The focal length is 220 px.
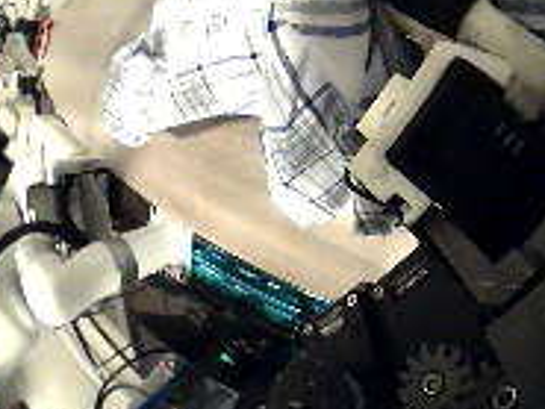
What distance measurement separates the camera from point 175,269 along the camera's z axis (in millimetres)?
506

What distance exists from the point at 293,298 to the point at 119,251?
12.67 inches

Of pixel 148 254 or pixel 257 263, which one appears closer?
pixel 257 263

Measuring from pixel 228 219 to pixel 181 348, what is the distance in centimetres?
28.1

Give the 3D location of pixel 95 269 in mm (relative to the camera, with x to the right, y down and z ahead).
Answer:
(-285, 116, 303)

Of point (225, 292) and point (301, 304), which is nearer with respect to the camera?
point (301, 304)

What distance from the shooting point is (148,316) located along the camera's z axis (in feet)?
1.404

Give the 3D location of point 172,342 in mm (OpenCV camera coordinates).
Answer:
(-186, 265, 369)

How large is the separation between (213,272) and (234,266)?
58mm

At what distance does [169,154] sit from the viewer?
31.6 cm

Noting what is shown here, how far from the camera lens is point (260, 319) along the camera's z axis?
0.435 m

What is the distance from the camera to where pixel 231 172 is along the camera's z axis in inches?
10.86

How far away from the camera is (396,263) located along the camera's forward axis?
22.0 centimetres

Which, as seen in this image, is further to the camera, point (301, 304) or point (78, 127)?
point (78, 127)

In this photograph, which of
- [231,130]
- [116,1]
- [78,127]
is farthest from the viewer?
[78,127]

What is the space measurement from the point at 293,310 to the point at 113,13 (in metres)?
0.747

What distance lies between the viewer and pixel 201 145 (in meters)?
0.285

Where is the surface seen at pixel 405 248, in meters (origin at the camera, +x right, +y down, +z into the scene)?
(0.138, 0.050, 0.213)

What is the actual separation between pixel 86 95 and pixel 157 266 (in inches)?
17.65

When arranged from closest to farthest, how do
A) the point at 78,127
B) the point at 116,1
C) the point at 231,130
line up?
the point at 231,130
the point at 116,1
the point at 78,127

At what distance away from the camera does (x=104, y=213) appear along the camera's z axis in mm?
1127

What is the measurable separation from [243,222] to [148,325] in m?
0.318

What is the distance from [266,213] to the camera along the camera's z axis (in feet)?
0.884
